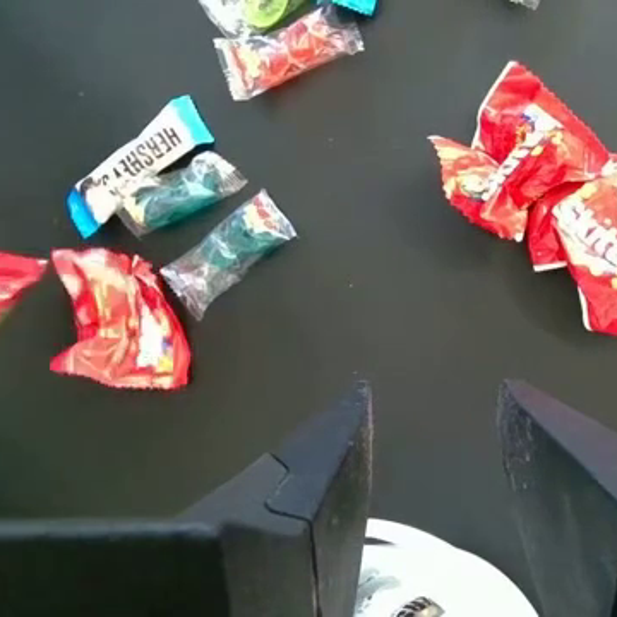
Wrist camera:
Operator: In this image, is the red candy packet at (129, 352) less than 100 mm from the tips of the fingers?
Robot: No
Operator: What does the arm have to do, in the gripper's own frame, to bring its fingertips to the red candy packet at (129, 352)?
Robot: 151 mm to the left, 70 mm down, 172 mm forward
